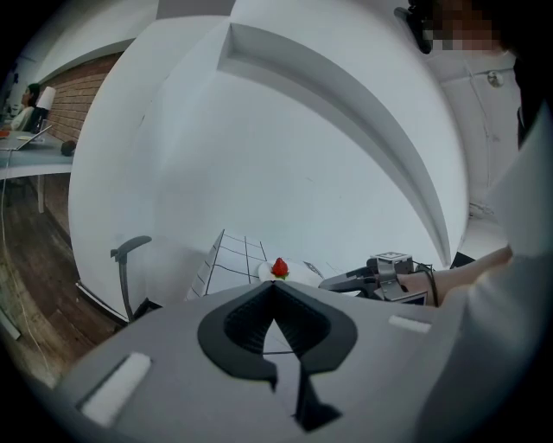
[request] How far is the spot at pixel 304,156 from the spot at pixel 295,155 (inches)?
[reply] Estimated: 1.5 in.
[request] How far from the camera would you say the spot at pixel 295,155 is (inches)?
[reply] I'd say 19.2 in.
[request] Distance of the spot at pixel 175,221 relative to the spot at pixel 226,145 (inches)?
[reply] I'd say 14.2 in.
[request] What depth would a depth sensor at the camera report for the spot at pixel 175,221 (inches)?
[reply] Roughly 17.8 in.
